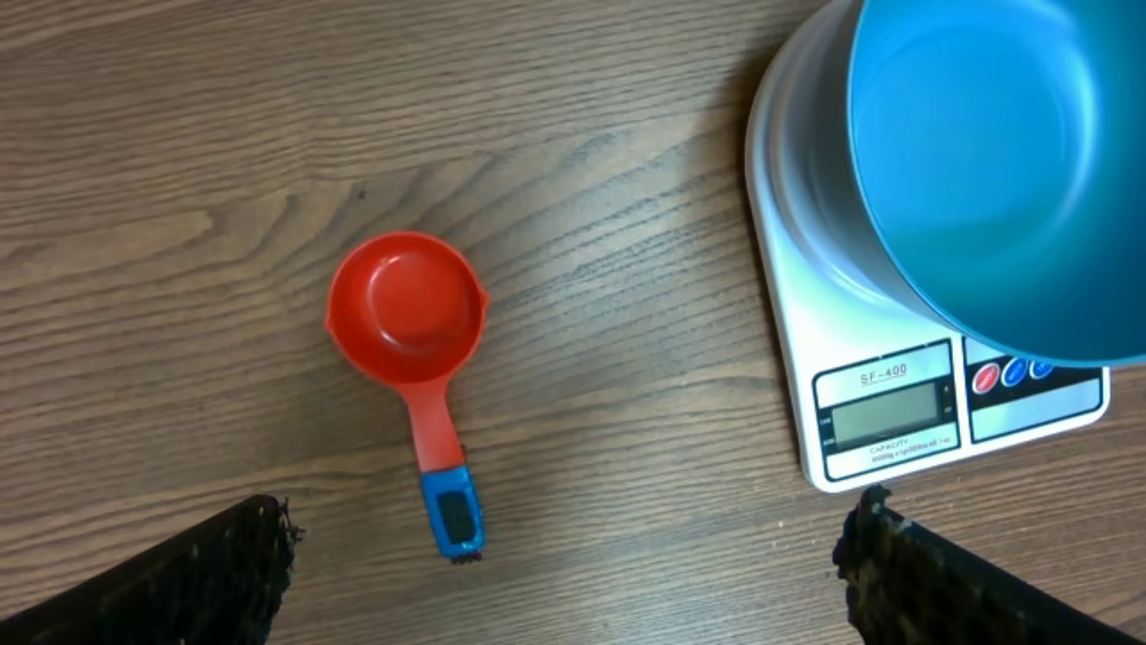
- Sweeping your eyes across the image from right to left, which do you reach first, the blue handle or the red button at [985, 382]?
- the red button
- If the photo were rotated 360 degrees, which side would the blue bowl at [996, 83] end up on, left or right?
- right
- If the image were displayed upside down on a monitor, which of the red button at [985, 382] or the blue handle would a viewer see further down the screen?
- the red button
